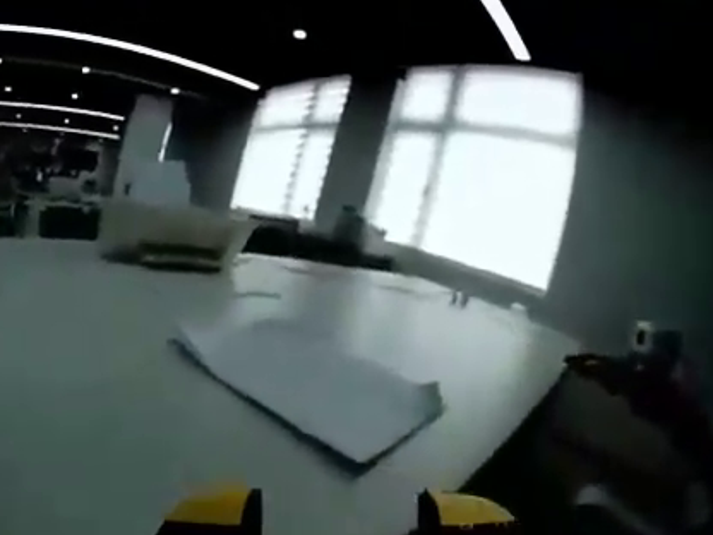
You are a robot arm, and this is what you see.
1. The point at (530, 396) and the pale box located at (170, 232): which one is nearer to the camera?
the point at (530, 396)
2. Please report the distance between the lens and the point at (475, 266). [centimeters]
261.2 centimeters
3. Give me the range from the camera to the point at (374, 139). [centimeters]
334.4 centimeters
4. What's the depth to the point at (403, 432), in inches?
13.1 inches
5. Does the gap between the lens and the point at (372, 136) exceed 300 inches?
nope
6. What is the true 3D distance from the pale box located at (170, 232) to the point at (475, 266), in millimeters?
2217 millimeters
